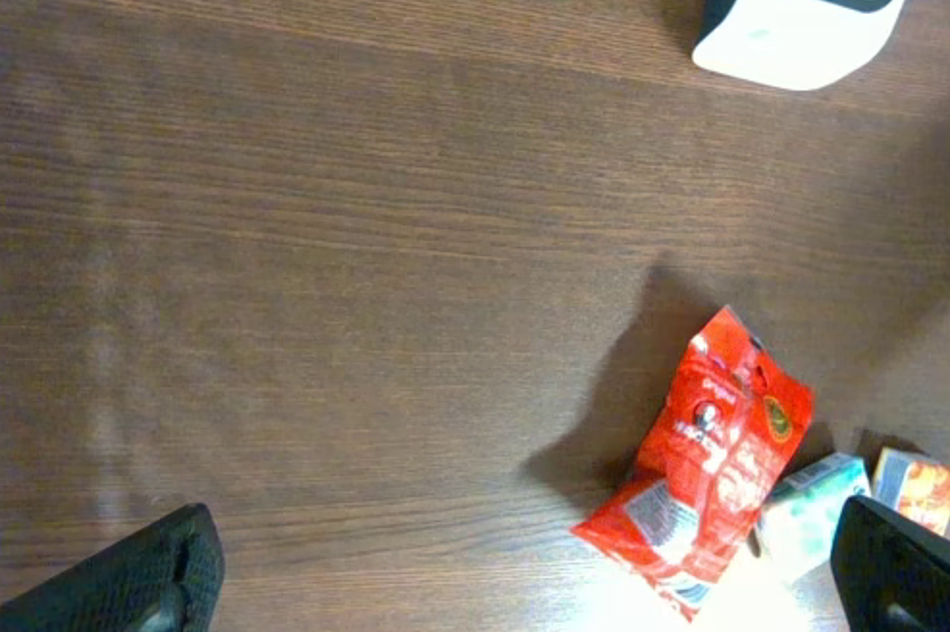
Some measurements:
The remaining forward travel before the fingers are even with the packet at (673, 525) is 18.4 centimeters.
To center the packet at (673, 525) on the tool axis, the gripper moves 7.6 centimeters to the right and 17.9 centimeters down.
